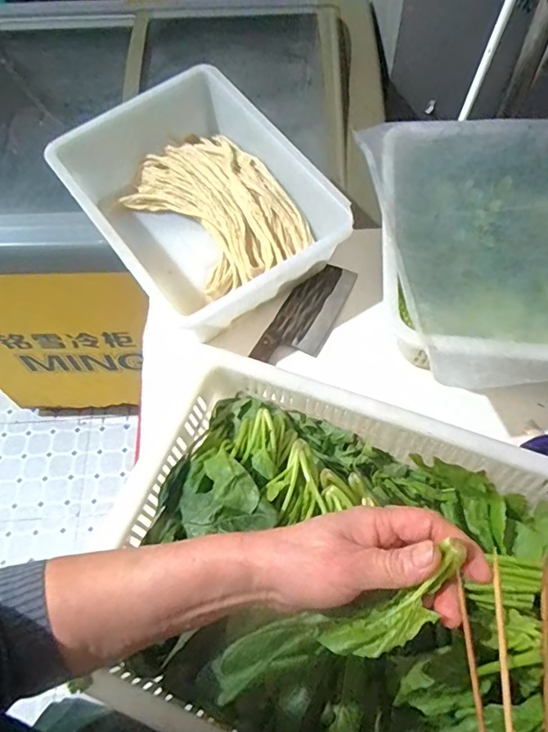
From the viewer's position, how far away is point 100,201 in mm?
896

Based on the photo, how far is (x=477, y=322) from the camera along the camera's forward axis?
676mm

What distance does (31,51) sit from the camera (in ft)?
3.712

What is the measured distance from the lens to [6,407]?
1537mm

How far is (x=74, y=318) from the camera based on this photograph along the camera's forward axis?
110.7 cm

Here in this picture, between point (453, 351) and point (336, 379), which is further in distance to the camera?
point (336, 379)

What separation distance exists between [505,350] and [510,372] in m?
0.028

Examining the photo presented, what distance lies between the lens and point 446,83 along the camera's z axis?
104.3cm

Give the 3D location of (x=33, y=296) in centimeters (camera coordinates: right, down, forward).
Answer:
(-48.7, -14.0, 104.1)

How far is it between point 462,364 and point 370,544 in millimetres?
365

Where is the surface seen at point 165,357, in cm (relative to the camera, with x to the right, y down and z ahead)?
(-15.0, -1.2, 71.0)

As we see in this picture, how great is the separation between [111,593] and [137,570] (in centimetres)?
2.1

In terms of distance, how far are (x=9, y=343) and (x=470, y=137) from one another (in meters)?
1.025

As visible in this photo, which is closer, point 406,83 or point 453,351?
point 453,351

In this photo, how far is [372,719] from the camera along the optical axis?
0.475 metres

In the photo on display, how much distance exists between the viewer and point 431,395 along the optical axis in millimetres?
741

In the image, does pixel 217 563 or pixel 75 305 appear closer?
pixel 217 563

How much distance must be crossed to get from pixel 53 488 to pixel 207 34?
1201 mm

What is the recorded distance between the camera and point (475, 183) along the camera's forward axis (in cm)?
79.8

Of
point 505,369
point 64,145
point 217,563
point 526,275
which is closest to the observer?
point 217,563

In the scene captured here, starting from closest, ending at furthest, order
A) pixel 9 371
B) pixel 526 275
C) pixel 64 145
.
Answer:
pixel 526 275 < pixel 64 145 < pixel 9 371

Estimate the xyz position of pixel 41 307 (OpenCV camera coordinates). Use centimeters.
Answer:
(-48.6, -12.2, 107.3)

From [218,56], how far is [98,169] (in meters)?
0.456
